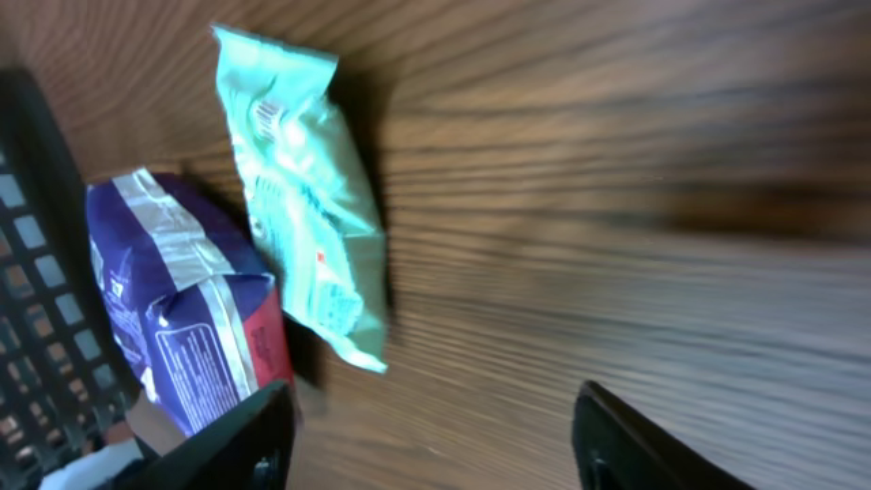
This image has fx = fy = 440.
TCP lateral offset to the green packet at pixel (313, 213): Left 4.4 centimetres.
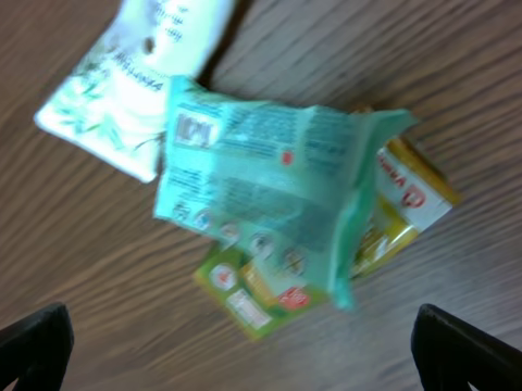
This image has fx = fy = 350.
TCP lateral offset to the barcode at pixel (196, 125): Left 2.3 centimetres.
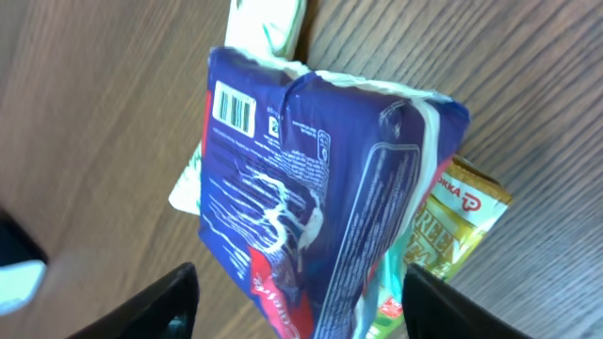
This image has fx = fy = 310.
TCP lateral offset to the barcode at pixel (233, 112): Left 3.2 centimetres.
